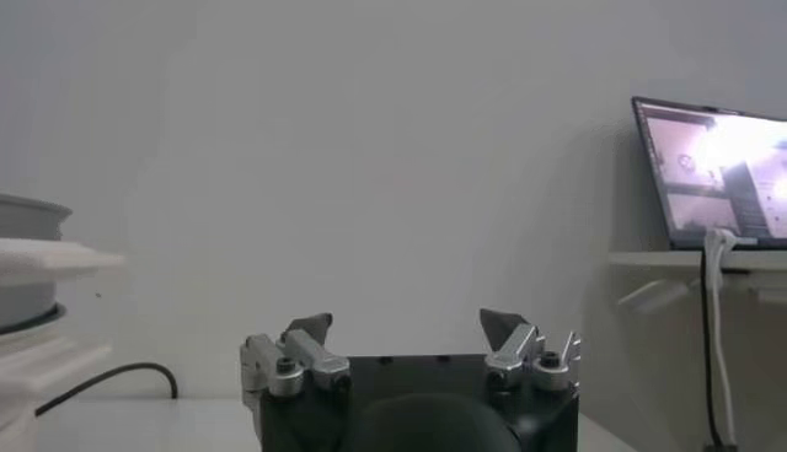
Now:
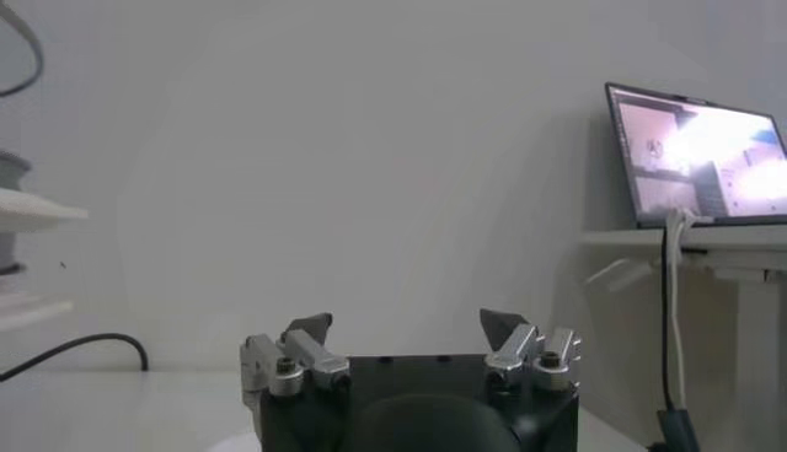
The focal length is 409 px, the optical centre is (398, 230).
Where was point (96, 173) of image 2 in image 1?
[128, 205]
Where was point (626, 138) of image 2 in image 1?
[656, 153]
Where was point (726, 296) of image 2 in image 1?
[771, 317]
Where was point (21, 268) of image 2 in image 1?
[61, 311]
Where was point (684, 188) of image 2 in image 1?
[720, 204]
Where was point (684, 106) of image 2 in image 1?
[716, 117]
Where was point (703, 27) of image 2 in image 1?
[733, 36]
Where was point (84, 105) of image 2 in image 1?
[117, 139]
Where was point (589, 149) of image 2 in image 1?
[616, 165]
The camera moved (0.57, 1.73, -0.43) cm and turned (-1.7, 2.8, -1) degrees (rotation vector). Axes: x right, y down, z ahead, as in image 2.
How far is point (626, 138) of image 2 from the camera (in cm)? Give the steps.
Match in image 1: (656, 153)
Lens distortion: small
Corrected for the turn = (656, 153) rotated by (1.7, -2.8, 1) degrees = (632, 147)
Disparity in y = 147 - 138 = 9 px, too small to triangulate
Depth ≈ 66.0 cm
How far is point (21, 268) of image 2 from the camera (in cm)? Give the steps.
Match in image 1: (61, 311)
Lens distortion: small
Corrected for the turn = (61, 311) rotated by (1.7, -2.8, 1) degrees = (27, 295)
Disparity in y = 295 - 268 = 27 px
Pixels from centre = 295 - 230 = 65 px
Depth = (focal length · move down - pixels from centre · move ahead) / disparity = (409 · 1.73 - 65 · (-0.43)) / 27 = (707.57 - (-27.95)) / 27 = 735.52 / 27 = 27.2 cm
